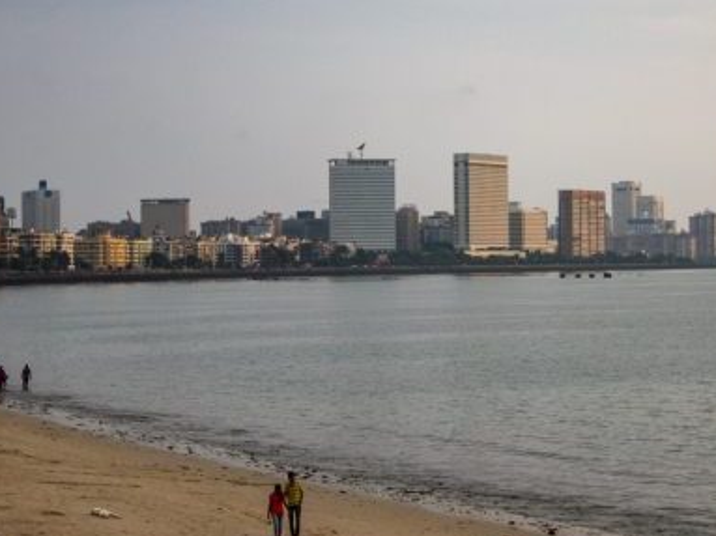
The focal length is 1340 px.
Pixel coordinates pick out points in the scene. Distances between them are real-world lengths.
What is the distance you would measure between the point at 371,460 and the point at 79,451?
23.7 feet

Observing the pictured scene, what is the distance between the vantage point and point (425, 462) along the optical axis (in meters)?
33.9

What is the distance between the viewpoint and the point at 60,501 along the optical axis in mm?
24189

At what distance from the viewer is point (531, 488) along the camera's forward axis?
29228 millimetres

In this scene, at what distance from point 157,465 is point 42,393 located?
23.7m

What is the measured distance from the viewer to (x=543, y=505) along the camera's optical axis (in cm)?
2704

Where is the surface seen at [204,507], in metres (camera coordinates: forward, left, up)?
(24.72, 2.76, -4.35)

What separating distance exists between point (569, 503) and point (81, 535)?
10804mm

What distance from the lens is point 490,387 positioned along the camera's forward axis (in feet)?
177

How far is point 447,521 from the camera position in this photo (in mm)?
24671

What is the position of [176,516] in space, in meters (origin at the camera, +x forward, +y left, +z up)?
(23.34, 3.07, -4.26)

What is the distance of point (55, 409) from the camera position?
47070 mm

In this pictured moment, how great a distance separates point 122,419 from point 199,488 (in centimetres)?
1728

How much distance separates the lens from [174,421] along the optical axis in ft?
143

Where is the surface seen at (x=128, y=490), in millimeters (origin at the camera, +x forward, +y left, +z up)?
(26319, 4392, -4283)

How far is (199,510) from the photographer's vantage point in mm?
24194
